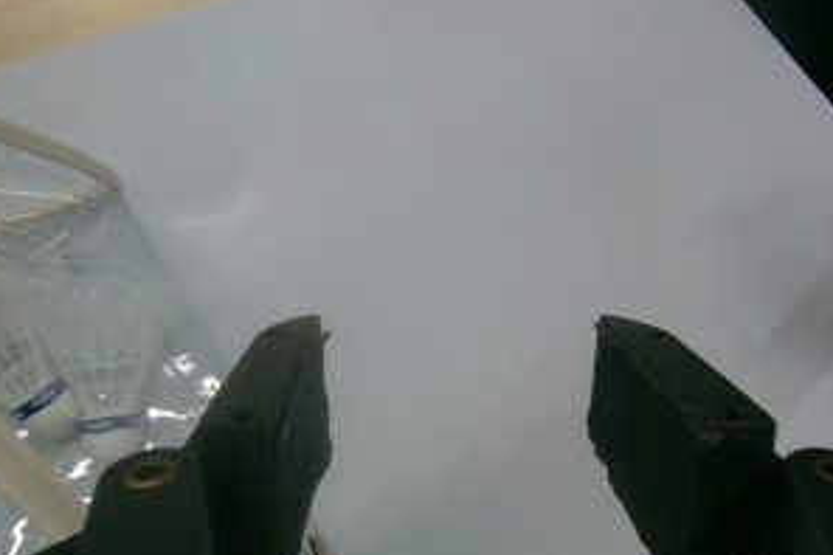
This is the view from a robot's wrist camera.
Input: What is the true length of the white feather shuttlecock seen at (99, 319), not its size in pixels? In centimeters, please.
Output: Maybe 8.1 cm.
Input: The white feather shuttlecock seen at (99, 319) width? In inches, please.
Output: 1.8 in wide.
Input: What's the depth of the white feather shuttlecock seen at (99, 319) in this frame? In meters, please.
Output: Approximately 0.311 m.
